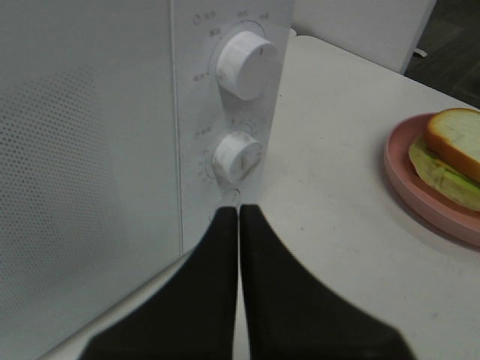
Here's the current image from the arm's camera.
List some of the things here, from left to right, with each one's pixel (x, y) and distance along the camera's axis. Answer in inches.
white microwave: [125, 125], 8.2 in
sandwich: [446, 156], 17.6 in
pink plate: [463, 223], 15.3 in

